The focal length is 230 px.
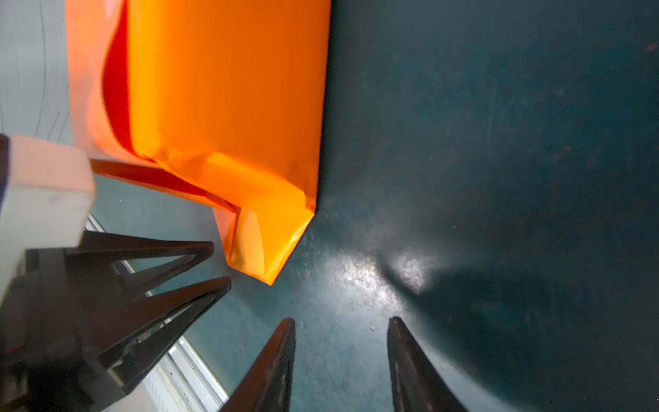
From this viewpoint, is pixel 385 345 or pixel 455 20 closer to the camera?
pixel 455 20

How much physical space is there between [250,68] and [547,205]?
0.121 meters

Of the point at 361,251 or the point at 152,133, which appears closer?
the point at 152,133

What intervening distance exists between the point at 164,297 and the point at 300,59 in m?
0.163

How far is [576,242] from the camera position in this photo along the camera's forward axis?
8.0 cm

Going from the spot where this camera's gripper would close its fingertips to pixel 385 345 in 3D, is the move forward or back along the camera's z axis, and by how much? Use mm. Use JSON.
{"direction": "forward", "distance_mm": 27}

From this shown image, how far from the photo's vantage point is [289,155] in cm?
11.1

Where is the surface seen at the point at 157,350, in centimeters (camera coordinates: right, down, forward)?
(-12.4, 9.8, 15.9)

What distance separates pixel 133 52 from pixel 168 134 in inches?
0.98

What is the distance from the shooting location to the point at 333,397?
0.142 metres

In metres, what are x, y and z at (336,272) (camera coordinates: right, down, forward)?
(0.000, 0.041, 0.137)

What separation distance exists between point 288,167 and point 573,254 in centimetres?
11.5

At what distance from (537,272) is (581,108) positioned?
56 mm

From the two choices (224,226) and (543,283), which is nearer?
(543,283)

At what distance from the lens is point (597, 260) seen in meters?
0.077

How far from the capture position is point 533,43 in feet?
0.276

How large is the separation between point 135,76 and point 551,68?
14.0cm

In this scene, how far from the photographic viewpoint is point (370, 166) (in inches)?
4.82

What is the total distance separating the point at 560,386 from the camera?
0.274ft

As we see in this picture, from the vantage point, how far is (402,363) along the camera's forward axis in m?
0.072

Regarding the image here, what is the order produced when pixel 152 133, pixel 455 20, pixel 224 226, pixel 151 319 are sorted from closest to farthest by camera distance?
pixel 152 133
pixel 455 20
pixel 151 319
pixel 224 226

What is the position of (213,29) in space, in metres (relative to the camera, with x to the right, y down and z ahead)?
(-0.042, -0.054, 0.078)

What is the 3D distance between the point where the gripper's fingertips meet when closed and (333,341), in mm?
56

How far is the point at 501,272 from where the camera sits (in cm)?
9.2

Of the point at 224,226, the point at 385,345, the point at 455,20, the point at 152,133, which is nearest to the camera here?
the point at 152,133

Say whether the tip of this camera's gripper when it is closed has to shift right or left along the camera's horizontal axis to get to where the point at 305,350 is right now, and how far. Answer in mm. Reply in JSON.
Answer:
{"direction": "left", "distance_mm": 20}

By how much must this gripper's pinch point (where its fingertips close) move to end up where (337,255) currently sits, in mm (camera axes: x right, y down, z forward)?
(2, -19, 42)
